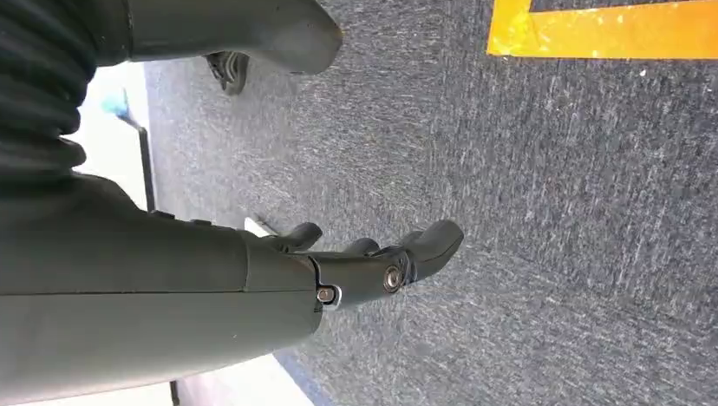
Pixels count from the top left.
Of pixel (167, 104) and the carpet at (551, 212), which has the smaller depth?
Pretty sure it's the carpet at (551, 212).
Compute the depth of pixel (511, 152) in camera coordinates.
64.4 cm from the camera.
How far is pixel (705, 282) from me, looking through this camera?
Pixel (705, 282) sits about 47.6 cm away.
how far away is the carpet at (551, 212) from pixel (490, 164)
My estimate is 13.2 cm.
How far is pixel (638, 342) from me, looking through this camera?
The depth is 54.3 cm.
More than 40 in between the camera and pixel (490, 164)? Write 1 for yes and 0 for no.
0
